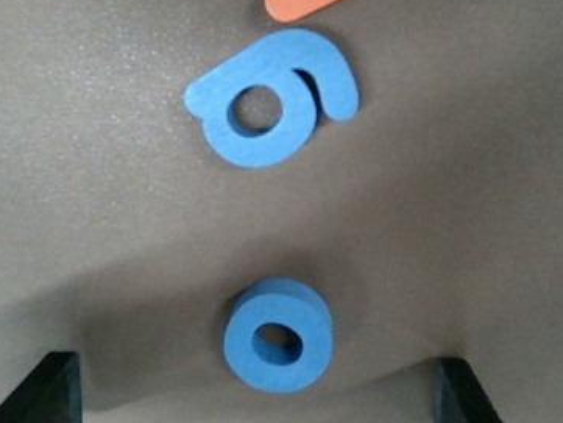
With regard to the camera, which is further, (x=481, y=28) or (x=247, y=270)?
(x=247, y=270)

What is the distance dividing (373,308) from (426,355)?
0.017 metres

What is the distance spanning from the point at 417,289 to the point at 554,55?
2.32 inches

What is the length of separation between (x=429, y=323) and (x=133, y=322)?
7.0 centimetres

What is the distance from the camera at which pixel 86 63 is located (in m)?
0.130

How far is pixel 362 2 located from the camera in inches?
4.77

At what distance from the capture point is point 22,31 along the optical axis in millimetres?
129

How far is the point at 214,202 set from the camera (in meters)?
0.137

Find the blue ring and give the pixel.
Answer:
(276,333)

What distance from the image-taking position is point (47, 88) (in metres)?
0.132

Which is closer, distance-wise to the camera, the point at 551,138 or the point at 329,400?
the point at 551,138

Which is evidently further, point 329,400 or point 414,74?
point 329,400

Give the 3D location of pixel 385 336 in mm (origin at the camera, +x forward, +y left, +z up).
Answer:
(144, -25, -29)

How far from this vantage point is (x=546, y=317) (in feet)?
0.456

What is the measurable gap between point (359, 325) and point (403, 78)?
58mm

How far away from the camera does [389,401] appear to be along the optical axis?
149 millimetres

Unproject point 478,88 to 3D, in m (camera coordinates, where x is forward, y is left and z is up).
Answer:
(0.125, -0.041, 0.026)

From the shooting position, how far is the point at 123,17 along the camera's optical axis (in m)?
0.126
